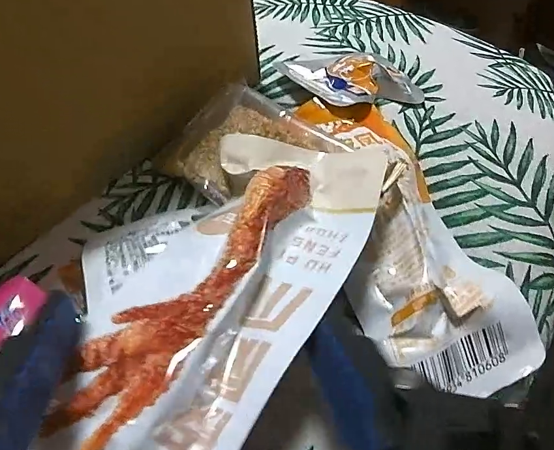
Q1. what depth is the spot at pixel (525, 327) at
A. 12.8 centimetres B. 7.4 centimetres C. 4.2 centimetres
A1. A.

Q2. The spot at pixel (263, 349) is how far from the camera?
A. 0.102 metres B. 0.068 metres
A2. A.

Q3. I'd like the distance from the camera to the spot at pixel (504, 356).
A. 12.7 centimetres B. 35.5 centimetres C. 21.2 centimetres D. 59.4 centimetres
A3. A.

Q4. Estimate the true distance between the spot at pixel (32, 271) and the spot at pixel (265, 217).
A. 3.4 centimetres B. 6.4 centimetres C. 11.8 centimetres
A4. C.

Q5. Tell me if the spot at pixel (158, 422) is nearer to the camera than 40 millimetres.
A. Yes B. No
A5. B.

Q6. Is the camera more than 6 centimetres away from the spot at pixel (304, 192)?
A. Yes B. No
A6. A.

